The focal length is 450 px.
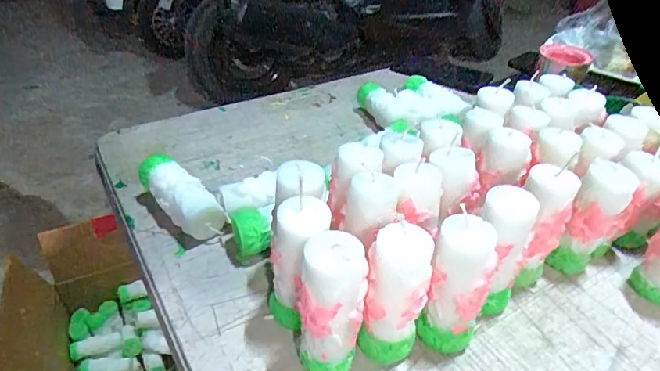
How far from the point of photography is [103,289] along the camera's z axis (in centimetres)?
117.0

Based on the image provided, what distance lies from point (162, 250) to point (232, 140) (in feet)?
0.643

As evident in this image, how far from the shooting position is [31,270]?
119.8 centimetres

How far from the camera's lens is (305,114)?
2.046ft

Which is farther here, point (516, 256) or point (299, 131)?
point (299, 131)

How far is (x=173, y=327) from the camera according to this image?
13.63 inches

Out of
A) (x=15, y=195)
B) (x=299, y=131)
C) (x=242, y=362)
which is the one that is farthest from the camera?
(x=15, y=195)

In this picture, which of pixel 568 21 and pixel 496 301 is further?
pixel 568 21

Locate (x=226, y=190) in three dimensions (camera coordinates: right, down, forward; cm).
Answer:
(-9.8, 0.5, 42.1)

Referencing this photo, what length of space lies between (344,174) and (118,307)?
1.047m

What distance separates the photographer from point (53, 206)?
1.833 metres

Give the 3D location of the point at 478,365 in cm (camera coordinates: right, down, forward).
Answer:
(10.9, 13.3, 33.0)

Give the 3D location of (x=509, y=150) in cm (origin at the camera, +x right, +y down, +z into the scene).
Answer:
(15.7, -3.1, 39.2)

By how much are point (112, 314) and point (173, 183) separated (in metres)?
0.900

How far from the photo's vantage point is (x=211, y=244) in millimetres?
417

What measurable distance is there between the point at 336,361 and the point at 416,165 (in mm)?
157

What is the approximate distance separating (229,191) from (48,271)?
1.029 metres

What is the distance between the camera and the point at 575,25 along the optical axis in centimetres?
85.7

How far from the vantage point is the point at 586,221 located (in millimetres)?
376

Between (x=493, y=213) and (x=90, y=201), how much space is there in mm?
1799

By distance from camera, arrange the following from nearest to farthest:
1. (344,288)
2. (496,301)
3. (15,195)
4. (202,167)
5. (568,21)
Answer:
(344,288) → (496,301) → (202,167) → (568,21) → (15,195)

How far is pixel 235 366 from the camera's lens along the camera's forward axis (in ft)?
1.056

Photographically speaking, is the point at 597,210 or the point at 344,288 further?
the point at 597,210
